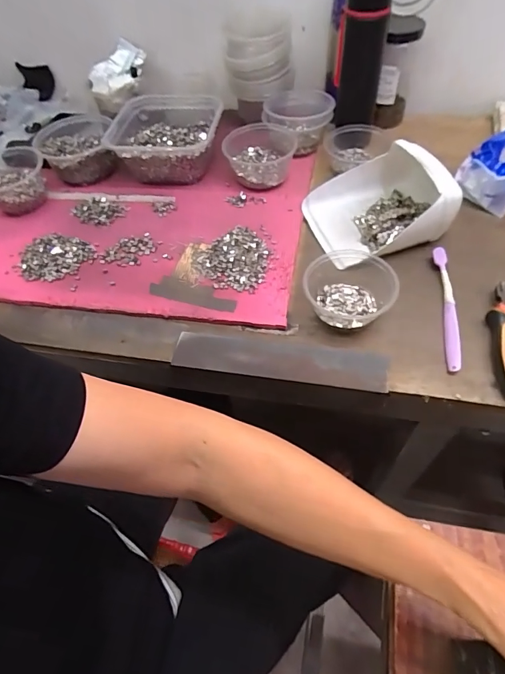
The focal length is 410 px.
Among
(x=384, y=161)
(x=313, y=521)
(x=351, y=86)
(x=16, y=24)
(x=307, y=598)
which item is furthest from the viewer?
(x=16, y=24)

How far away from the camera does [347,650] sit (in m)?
0.86

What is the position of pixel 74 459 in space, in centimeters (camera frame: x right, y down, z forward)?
(-11.5, 7.9, 26.6)

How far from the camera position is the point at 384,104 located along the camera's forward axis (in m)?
0.72

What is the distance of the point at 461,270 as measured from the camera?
0.54m

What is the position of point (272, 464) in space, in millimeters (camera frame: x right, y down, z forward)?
(15, 95, 307)

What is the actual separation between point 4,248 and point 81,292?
16.7 centimetres

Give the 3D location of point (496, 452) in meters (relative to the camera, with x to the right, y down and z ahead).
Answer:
(0.638, 0.301, 1.072)

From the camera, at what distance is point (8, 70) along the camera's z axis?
0.89 meters

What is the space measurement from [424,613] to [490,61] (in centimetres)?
92.5

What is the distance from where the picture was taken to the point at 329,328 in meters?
0.50

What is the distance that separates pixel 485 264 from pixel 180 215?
0.44 m

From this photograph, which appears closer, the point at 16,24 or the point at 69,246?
the point at 69,246

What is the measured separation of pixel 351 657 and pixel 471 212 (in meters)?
0.89

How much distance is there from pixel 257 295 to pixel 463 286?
10.44 inches

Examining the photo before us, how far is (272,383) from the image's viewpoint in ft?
1.55

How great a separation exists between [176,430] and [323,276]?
0.30 metres

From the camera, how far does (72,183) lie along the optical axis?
2.287 feet

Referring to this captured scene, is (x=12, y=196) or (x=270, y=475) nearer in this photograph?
(x=270, y=475)

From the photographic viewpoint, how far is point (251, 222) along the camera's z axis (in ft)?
2.01

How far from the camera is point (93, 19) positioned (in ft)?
3.13

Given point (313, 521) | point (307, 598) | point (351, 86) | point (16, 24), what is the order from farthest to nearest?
1. point (16, 24)
2. point (351, 86)
3. point (307, 598)
4. point (313, 521)

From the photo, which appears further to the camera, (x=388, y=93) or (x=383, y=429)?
(x=388, y=93)
